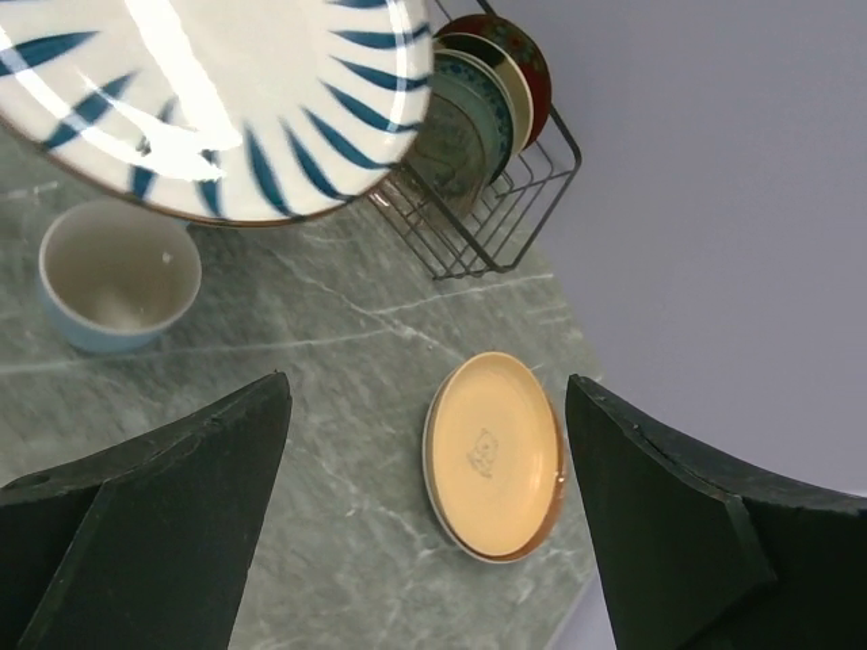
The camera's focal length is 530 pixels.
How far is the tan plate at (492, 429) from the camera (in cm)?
51.2
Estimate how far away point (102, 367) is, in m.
0.375
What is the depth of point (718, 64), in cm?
51.5
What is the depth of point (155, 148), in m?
0.201
